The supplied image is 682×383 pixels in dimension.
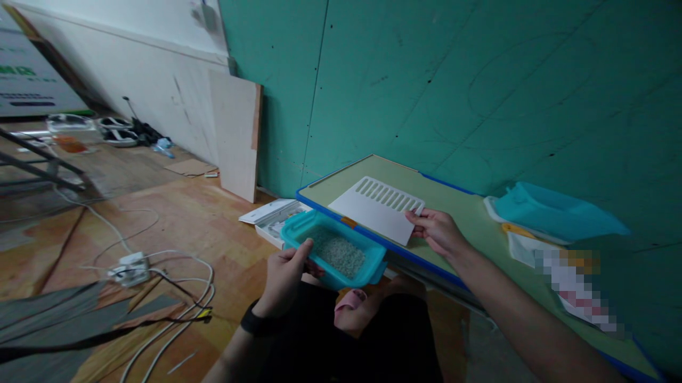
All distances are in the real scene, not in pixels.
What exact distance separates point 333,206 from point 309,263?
0.142m

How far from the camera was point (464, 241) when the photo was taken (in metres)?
0.261

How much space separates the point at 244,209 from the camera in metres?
1.189

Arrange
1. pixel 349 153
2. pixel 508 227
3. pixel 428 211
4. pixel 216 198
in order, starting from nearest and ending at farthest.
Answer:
pixel 428 211, pixel 508 227, pixel 349 153, pixel 216 198

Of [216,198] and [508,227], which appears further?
[216,198]

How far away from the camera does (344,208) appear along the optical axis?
341 mm

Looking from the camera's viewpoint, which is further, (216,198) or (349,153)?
(216,198)

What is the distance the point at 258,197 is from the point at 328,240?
121.1 centimetres

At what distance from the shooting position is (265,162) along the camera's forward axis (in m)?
1.155

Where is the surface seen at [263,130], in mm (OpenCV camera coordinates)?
(-445, -451, 943)

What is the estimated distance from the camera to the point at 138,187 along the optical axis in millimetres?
1240

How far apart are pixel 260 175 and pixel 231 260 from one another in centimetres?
77.4

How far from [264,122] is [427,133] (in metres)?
0.827

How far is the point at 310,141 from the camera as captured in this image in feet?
2.714

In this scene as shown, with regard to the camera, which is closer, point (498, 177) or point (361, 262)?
point (361, 262)

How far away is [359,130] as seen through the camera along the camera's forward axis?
66.4cm

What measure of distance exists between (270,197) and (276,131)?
757mm

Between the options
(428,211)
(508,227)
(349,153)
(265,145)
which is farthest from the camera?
(265,145)

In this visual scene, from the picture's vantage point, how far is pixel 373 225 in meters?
0.325

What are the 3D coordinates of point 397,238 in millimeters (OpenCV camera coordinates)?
(106, 122, 317)

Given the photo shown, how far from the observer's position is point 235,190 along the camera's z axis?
1.257 m

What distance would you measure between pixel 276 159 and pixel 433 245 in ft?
3.448

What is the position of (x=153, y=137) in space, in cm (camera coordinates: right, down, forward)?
(-192.7, -71.0, 169.7)
